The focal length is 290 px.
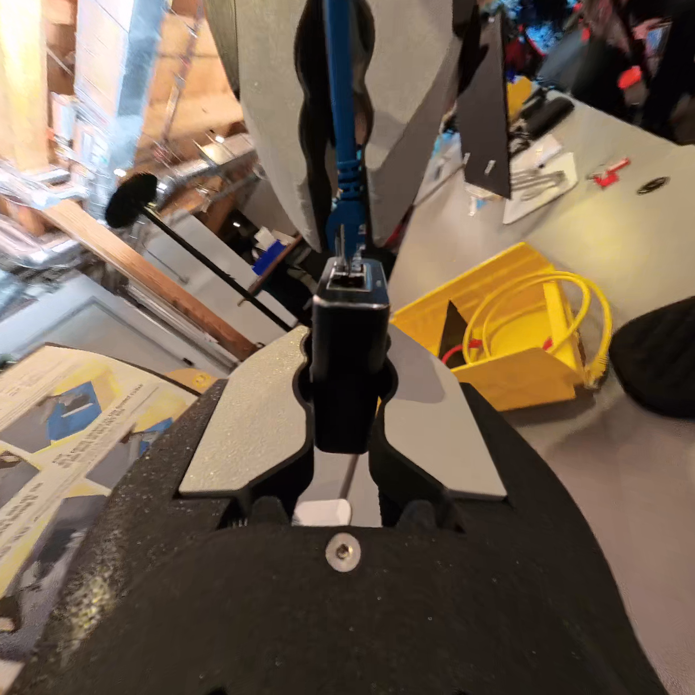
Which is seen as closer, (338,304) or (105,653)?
(105,653)

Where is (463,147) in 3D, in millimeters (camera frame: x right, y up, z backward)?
(344, 592, -864)

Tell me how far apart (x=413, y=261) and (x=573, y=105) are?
69.9cm

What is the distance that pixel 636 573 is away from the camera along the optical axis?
8.19 inches

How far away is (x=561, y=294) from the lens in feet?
1.229

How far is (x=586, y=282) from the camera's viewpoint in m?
0.356

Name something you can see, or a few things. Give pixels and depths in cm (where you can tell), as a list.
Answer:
- looped yellow cord (594, 300)
- yellow bin (511, 376): 31.8 cm

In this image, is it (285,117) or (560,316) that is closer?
(285,117)

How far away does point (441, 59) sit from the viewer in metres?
0.078

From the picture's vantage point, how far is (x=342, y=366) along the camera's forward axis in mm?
89

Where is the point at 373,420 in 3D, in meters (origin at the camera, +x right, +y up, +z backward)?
(0.009, -0.025, -0.098)

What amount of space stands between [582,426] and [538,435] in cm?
4.2

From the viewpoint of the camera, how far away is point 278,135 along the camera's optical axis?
9.1cm

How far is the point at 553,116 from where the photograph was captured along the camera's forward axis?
97.9 centimetres

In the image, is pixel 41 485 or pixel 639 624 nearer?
pixel 639 624

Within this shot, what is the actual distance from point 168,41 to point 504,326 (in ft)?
15.011

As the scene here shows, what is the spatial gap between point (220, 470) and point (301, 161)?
0.293ft

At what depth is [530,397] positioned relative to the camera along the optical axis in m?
0.337
